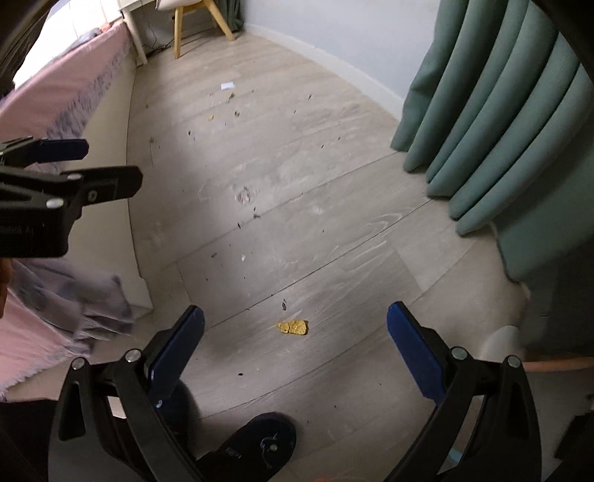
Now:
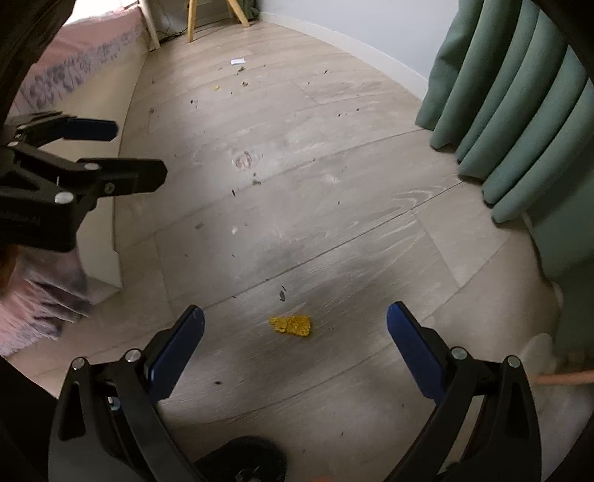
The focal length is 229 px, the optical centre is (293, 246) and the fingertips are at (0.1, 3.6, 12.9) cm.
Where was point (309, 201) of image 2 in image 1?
[300, 231]
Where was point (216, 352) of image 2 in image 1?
[238, 351]
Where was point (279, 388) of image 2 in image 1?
[286, 374]
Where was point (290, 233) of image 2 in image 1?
[287, 257]
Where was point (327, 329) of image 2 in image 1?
[319, 328]
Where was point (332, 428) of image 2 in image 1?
[328, 403]
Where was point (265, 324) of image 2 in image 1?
[273, 328]
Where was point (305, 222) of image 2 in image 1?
[297, 248]
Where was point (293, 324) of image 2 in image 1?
[293, 326]
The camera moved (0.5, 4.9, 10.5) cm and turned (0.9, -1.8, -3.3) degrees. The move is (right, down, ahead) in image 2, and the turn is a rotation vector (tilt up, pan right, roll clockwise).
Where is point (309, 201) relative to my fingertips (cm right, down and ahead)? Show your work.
Match in image 1: (300, 231)
Lens distortion: small
Corrected for the turn = (300, 231) rotated by (-0.9, 1.8, 3.3) degrees = (308, 235)
Parallax in y = 235 − 201 = 34 px
Pixels from centre = 235 − 246 = -11 px
Depth = (focal length × move down − pixels from centre × move ahead) / parallax = (229 × 4.9 − (-11) × 10.5) / 34 = (1122.1 − (-115.5)) / 34 = 1237.6 / 34 = 36.4 cm
Right of the camera ≈ 2.7 cm
Down from the camera ≈ -7.3 cm
Offset = (right, down, depth) − fingertips = (2.7, -7.3, 36.4) − (0.1, 3.6, 12.9) = (2.6, -10.9, 23.5) cm
If I closed now, would that point be between the fingertips? no
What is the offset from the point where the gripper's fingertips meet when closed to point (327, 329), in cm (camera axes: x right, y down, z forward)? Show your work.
Match in image 1: (319, 328)
Lens distortion: small
Corrected for the turn = (319, 328) rotated by (-0.9, 1.8, 3.3) degrees = (322, 334)
Parallax in x = 322 − 327 = -5 px, too small to triangulate
Estimated depth ≈ 28.7 cm
Right of the camera ≈ 4.5 cm
Down from the camera ≈ 11.0 cm
Offset = (right, down, depth) − fingertips = (4.5, 11.0, 28.7) − (0.1, 3.6, 12.9) = (4.4, 7.4, 15.8) cm
If I closed now, would that point be between the fingertips? no
